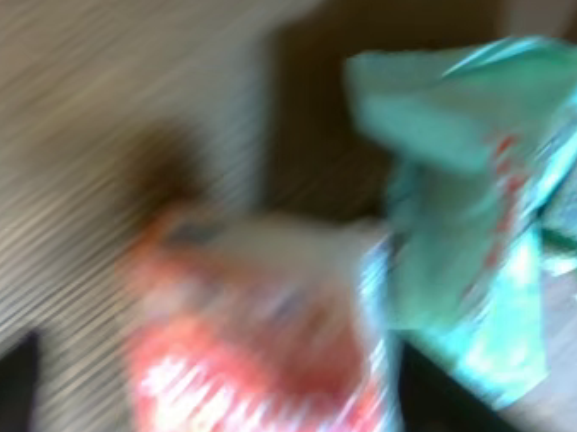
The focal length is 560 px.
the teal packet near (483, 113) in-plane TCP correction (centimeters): right: 7, then up: 2
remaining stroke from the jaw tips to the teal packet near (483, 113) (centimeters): 6
